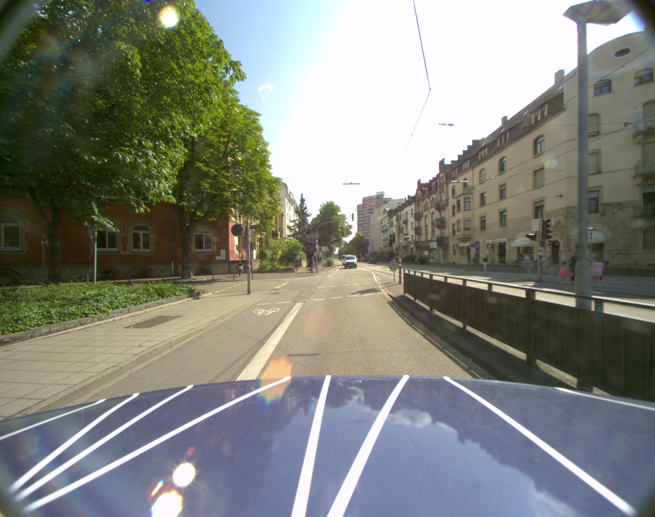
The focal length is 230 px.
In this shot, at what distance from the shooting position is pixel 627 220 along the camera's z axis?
64.6ft

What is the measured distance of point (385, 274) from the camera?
21317mm

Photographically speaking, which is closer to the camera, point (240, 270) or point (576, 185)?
point (240, 270)

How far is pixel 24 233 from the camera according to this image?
47.5 ft

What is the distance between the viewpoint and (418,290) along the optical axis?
6727 mm

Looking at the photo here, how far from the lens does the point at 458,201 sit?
37856 mm

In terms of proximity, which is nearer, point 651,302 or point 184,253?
point 651,302

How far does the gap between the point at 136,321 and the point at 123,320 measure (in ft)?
0.96

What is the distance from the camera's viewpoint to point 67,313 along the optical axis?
18.2 feet

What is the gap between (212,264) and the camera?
21.0 meters

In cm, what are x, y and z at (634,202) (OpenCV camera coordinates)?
(2592, -498, 1949)

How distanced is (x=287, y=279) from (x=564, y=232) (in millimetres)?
26203

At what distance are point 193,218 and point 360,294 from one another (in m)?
15.4

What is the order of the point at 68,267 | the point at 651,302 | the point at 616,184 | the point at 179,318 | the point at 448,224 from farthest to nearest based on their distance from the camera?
the point at 448,224
the point at 616,184
the point at 68,267
the point at 651,302
the point at 179,318

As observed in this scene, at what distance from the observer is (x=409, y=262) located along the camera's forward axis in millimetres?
49916

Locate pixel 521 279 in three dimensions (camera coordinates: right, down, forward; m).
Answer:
(12.70, 1.19, 15.19)

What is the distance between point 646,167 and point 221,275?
3736 cm

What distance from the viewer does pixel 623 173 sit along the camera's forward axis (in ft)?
64.9

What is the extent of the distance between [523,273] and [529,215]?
32.2 feet

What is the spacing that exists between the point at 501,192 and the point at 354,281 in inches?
1062

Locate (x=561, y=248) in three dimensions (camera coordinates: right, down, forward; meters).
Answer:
(22.42, -1.18, 22.12)

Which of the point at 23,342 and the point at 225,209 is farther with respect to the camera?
the point at 225,209

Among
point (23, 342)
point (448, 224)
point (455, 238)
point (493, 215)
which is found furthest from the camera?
point (448, 224)
